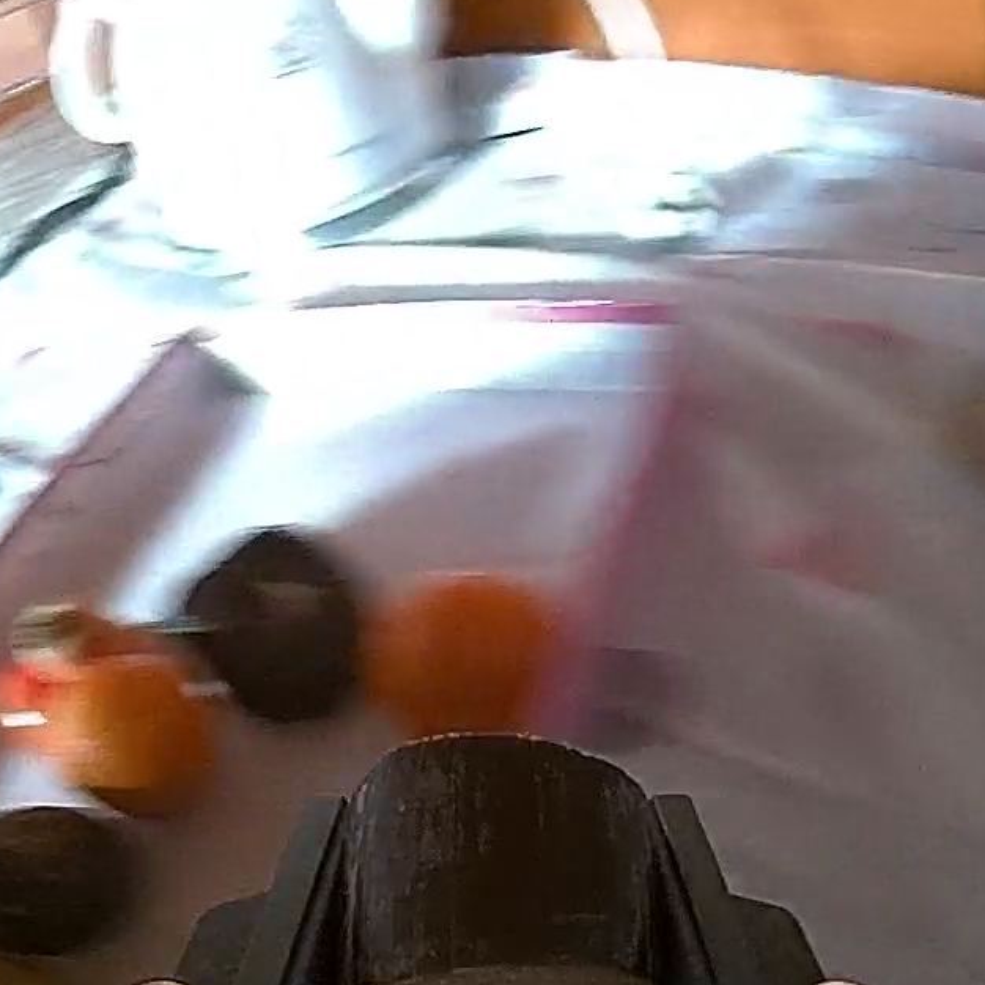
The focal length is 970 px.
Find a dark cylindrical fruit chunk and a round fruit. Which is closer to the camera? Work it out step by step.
Dark cylindrical fruit chunk: pixel (494, 858), depth ≈ 9.3 cm
Round fruit: pixel (458, 653), depth ≈ 19.1 cm
Comparison: 9.3 < 19.1
Closer: dark cylindrical fruit chunk
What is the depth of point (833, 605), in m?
0.22
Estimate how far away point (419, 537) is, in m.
0.27
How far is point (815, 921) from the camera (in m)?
0.17
